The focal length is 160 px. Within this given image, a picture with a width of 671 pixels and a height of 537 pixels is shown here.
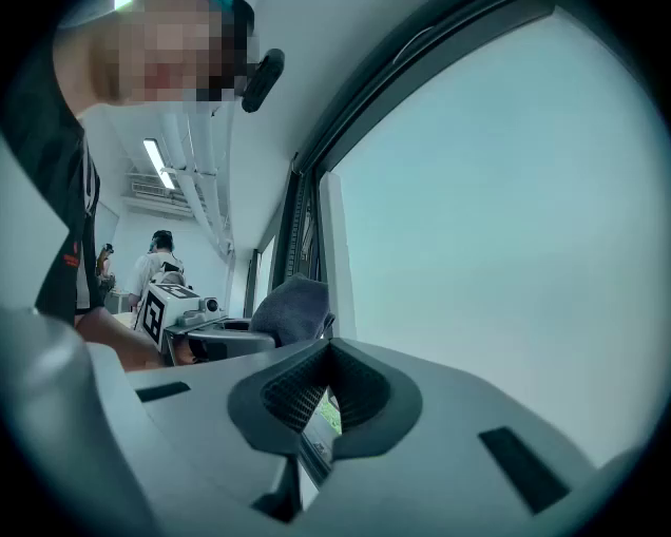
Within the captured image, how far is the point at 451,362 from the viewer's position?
0.20 meters

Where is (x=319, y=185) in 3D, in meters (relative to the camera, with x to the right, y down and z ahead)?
(-0.053, -0.272, 0.482)

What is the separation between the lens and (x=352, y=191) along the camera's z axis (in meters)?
0.41

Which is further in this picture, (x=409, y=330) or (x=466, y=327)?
(x=409, y=330)

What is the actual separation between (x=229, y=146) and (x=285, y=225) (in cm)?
41.8

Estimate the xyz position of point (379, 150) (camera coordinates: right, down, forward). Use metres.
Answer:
(0.104, -0.280, 0.318)

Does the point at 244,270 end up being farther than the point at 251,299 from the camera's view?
Yes

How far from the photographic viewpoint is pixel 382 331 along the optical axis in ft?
1.07

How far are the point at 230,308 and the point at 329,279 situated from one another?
2.81m

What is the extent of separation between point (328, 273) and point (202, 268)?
3.47 m

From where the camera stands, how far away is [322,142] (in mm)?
340

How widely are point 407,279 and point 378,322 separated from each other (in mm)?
123

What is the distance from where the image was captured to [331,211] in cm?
47.9

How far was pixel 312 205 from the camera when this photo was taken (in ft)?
1.57

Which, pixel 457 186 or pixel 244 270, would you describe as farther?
pixel 244 270

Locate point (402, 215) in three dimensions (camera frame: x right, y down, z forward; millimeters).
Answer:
(129, -101, 284)

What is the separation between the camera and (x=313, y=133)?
0.34m

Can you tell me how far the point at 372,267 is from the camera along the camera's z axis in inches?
13.96

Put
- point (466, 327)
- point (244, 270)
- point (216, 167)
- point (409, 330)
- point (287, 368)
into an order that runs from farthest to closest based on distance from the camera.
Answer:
point (244, 270) > point (216, 167) > point (409, 330) > point (466, 327) > point (287, 368)

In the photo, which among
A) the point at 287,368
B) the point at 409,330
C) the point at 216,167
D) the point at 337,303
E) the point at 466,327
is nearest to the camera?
the point at 287,368

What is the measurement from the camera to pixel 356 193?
0.40 metres

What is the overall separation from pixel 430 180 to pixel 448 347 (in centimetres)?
27.7

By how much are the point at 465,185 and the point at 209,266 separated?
3772 millimetres
